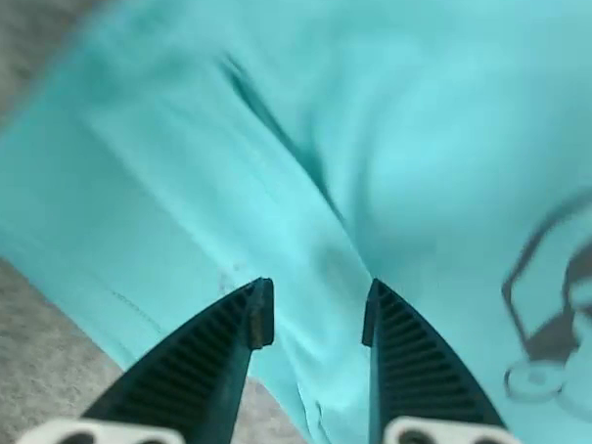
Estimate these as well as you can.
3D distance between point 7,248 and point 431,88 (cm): 18
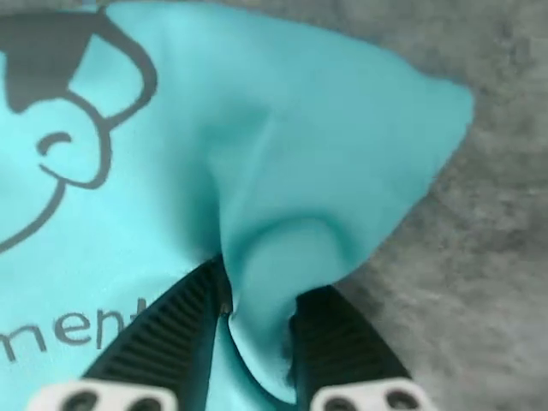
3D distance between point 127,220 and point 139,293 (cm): 3
